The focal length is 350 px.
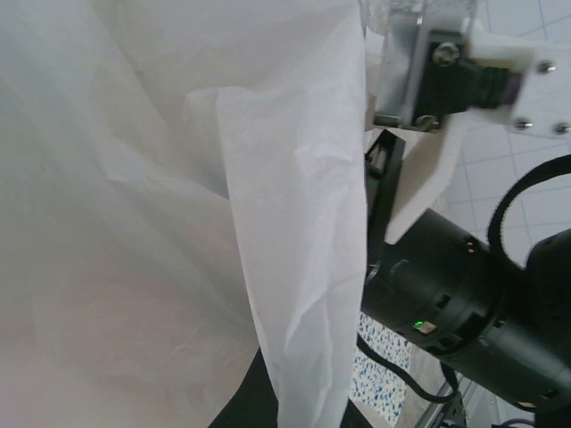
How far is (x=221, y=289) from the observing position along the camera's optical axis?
0.272m

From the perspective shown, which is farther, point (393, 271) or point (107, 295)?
point (107, 295)

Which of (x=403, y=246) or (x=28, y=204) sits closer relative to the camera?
(x=403, y=246)

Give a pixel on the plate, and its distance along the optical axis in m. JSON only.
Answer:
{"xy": [378, 374], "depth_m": 0.413}

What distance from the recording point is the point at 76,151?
0.689 feet

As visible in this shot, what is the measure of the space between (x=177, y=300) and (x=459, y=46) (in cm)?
22.2

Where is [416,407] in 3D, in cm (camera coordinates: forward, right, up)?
(47.9, 18.2, -26.5)

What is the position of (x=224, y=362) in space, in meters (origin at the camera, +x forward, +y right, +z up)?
(0.267, -0.046, -0.112)

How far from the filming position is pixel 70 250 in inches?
7.90

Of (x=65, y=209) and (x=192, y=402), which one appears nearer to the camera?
(x=65, y=209)

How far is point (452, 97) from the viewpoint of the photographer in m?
0.100

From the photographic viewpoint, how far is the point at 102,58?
0.229 metres

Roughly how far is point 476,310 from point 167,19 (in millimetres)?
267

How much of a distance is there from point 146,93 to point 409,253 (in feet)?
0.705

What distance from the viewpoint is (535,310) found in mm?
132

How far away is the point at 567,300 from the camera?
11.8cm

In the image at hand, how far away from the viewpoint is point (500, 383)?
0.479ft

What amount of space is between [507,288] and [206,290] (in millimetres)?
195
